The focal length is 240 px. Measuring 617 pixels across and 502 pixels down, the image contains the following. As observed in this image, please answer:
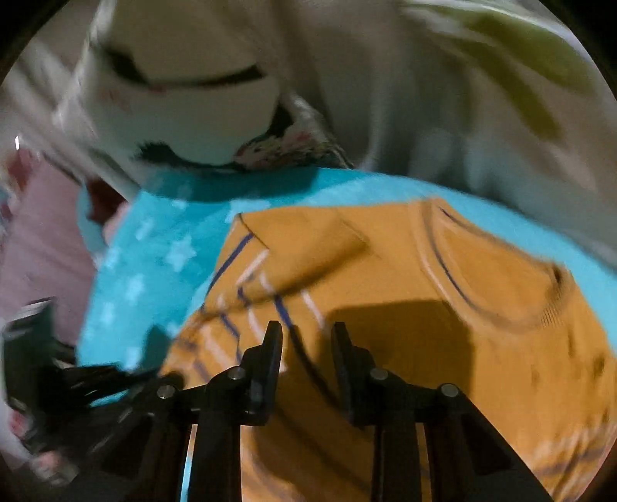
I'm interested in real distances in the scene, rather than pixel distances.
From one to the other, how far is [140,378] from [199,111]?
0.235 metres

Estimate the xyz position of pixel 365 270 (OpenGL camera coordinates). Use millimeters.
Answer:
(44, -3, -169)

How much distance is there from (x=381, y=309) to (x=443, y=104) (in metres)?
0.175

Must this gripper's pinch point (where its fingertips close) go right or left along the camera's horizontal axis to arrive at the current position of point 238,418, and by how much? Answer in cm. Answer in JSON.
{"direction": "left", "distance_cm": 2.2}

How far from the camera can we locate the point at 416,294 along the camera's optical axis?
0.151 m

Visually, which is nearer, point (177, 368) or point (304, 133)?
point (177, 368)

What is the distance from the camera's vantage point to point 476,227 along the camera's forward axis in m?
0.150

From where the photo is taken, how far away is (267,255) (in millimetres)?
192

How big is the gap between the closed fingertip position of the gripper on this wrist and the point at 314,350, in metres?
0.030

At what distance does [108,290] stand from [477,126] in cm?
59.8

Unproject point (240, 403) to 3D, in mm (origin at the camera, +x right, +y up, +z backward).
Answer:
(-22, -46, -67)

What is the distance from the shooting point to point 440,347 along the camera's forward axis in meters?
0.131

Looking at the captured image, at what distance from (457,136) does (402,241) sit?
11.8 centimetres

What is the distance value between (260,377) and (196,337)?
139 millimetres

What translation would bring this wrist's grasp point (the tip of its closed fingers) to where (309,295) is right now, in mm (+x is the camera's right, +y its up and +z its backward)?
(2, 15, -42)

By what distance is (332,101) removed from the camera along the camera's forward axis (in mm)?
208

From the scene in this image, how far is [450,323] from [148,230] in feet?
1.485

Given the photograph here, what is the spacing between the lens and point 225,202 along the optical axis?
0.289 metres

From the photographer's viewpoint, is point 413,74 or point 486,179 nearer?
point 413,74

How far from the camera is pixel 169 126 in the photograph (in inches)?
6.39

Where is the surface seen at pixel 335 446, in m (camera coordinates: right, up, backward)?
(0.019, -0.115, -0.118)

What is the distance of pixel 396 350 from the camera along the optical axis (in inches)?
5.43

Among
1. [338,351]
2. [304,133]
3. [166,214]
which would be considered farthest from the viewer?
[166,214]

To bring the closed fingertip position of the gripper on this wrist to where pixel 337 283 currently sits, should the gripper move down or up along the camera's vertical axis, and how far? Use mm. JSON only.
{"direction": "up", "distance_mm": 24}

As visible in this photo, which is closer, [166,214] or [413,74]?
[413,74]

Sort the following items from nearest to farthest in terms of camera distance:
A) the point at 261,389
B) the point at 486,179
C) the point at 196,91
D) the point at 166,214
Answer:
1. the point at 261,389
2. the point at 196,91
3. the point at 486,179
4. the point at 166,214

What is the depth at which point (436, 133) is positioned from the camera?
179 mm
